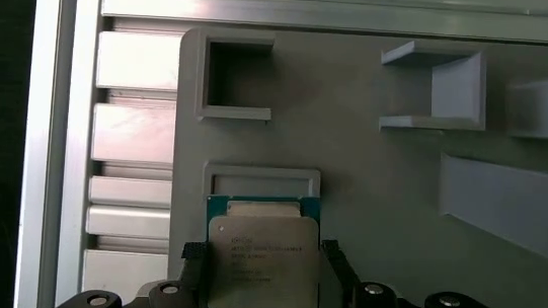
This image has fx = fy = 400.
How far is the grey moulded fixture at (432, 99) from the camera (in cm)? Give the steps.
Real span ≈ 3.7 cm
Endpoints: (432, 129), (434, 44)
Span in pixels = √((434 - 432)² + (129 - 44)²) = 85 px
Distance from the camera = focal length · real span / span in pixels = 400 · 3.7 / 85 = 17.4 cm
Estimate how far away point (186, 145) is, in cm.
21.2
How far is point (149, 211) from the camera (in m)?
0.22
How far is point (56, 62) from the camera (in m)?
0.22
